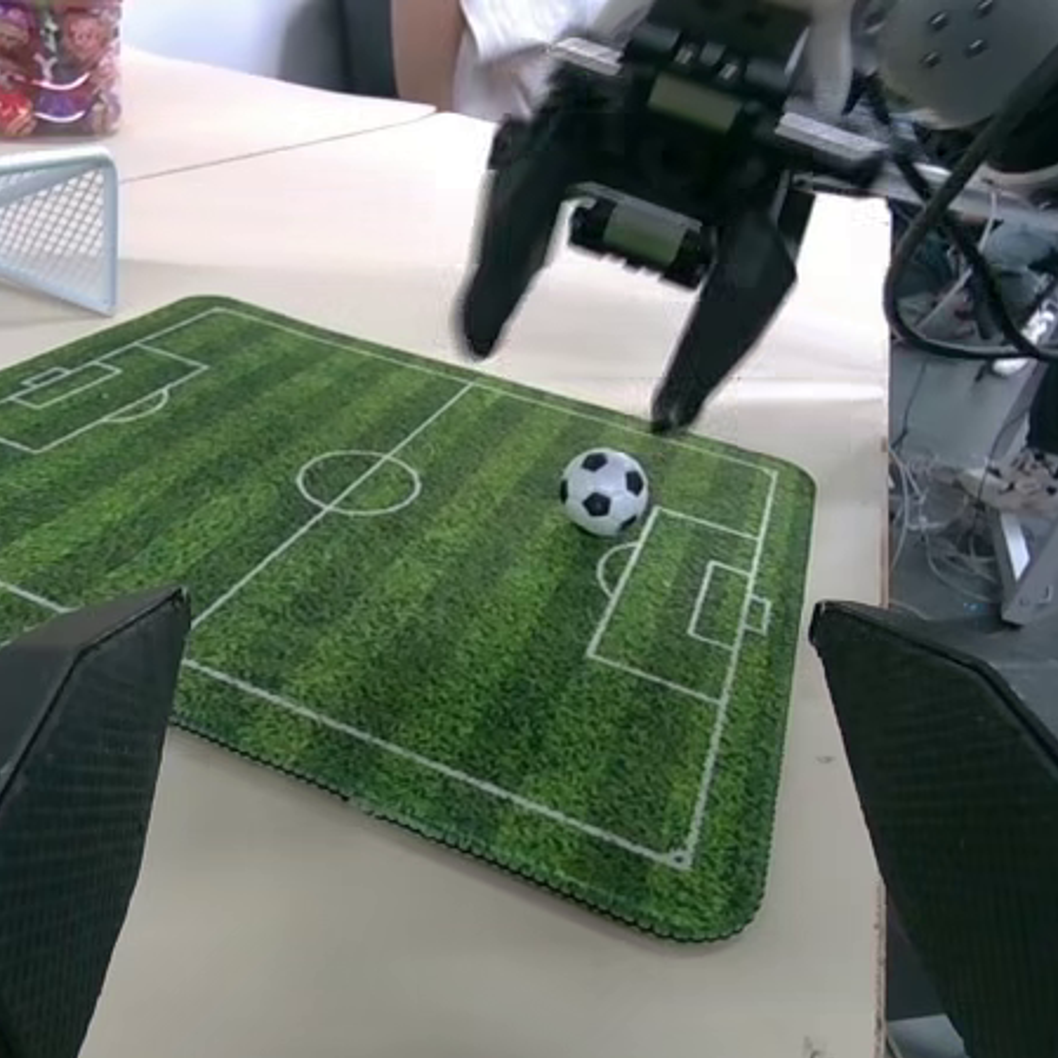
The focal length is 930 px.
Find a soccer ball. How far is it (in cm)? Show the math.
Location: (604, 491)
Edges: (559, 492), (649, 492)
Span in pixels = 649 − 559 = 90 px
Physical span ≈ 2.5 cm
Depth = focal length × physical span / span in pixels = 930 × 2.5 / 90 = 25.8 cm
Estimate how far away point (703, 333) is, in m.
0.213
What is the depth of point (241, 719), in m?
0.180
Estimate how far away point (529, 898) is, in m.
0.156
